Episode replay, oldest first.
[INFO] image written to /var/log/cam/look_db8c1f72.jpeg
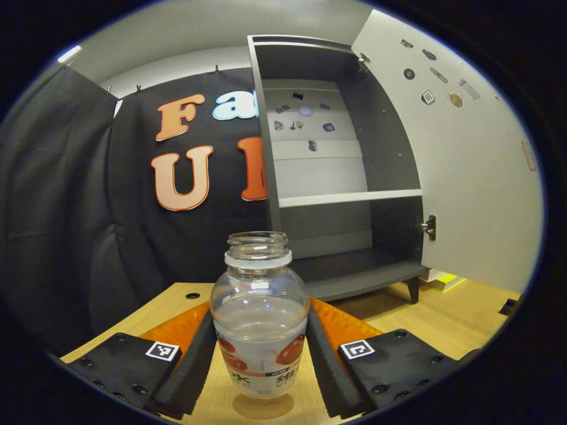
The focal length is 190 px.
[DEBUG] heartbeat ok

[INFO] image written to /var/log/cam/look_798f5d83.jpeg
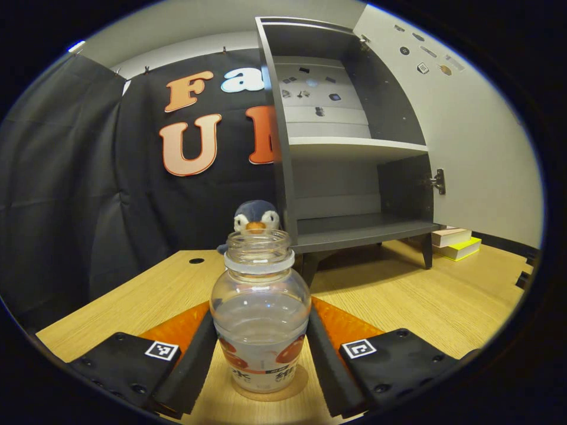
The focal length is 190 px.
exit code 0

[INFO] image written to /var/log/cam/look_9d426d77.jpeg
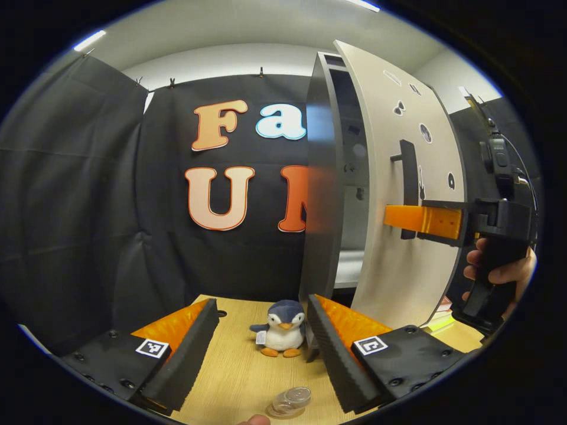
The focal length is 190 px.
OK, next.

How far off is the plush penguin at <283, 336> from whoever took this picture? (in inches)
about 16.5 in
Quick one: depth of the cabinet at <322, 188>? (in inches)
about 17.0 in
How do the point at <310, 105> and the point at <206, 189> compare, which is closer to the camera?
the point at <310, 105>
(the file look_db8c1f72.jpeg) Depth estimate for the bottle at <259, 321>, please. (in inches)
about 3.4 in
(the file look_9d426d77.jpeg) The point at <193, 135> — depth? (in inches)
about 31.5 in
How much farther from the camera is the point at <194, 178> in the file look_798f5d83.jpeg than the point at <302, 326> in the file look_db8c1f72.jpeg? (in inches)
25.5 in
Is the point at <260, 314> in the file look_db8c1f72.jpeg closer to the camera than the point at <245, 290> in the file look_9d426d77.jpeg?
yes
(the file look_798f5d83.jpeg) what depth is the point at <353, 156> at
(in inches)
about 18.0 in
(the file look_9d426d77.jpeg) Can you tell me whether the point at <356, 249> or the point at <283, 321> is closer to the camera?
the point at <283, 321>
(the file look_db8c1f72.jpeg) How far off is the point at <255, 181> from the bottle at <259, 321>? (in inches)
about 28.2 in
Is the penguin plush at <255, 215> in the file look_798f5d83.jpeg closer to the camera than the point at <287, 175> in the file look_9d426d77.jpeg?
yes
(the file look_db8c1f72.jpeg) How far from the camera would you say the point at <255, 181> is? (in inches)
about 30.0 in
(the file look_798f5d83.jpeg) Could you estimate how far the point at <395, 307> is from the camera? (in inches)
about 10.5 in
